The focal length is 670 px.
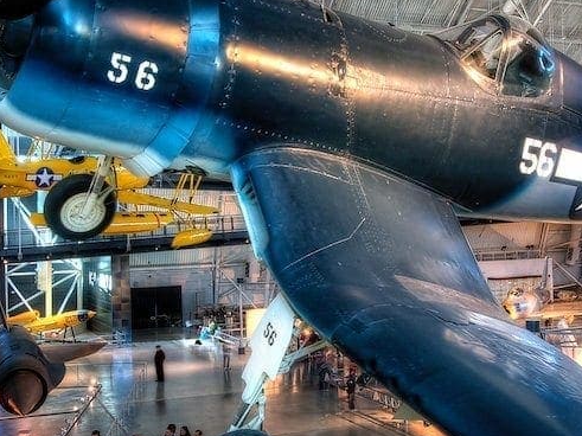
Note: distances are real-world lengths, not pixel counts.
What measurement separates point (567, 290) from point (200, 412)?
2776 centimetres

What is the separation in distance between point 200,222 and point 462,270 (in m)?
23.9

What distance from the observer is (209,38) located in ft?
16.6

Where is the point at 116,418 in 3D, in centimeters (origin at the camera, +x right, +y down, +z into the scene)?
(-385, 444, 1471)

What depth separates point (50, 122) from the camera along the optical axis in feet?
16.3

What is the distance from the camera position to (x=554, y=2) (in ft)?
88.5

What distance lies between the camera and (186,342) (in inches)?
1037

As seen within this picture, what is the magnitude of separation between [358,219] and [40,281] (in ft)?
92.7

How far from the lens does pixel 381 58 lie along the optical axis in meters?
5.73

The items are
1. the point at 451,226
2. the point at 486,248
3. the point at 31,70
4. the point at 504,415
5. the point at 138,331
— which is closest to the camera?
the point at 504,415

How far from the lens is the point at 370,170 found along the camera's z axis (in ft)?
18.9

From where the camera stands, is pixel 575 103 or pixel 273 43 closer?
pixel 273 43

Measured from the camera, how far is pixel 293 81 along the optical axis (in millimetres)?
5353

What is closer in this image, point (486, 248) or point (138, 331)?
point (138, 331)

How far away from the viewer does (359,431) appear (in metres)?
14.2

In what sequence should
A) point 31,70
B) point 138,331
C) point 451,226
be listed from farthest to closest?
point 138,331
point 451,226
point 31,70

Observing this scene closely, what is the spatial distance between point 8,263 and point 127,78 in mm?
22977

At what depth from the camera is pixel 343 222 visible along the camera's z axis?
16.4ft

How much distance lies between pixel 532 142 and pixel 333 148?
7.17ft

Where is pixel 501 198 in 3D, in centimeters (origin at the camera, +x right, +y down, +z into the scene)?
(211, -20, 665)

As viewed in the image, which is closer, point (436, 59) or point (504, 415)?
point (504, 415)

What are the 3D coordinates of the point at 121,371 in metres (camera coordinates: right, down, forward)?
(-5.20, 4.71, 20.44)

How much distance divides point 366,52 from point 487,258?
31.7m
